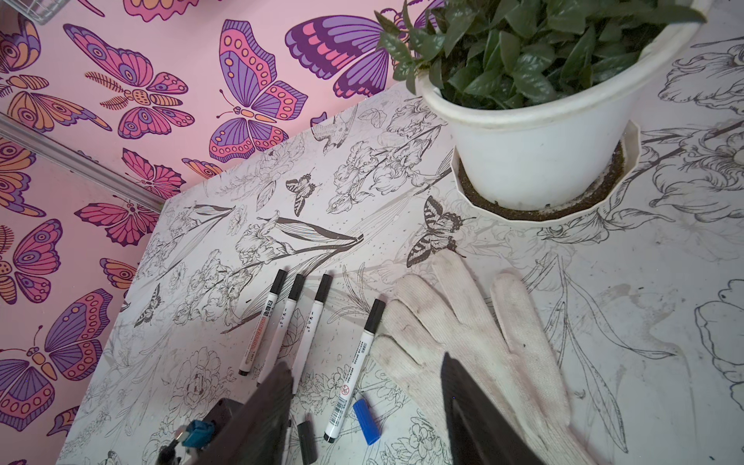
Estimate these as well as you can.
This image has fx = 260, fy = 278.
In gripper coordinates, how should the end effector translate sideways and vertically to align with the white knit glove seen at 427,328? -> 2.4 inches right; 4.5 inches down
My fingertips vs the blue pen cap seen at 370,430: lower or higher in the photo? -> higher
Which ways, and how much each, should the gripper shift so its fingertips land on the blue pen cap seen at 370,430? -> 0.1 inches right; 7.1 inches down; 3.1 inches forward
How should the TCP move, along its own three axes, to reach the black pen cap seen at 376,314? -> 0.4 inches right; 4.8 inches down; 6.2 inches forward
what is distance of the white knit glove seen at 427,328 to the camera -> 10.4 inches
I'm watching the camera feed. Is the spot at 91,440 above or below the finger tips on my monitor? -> below
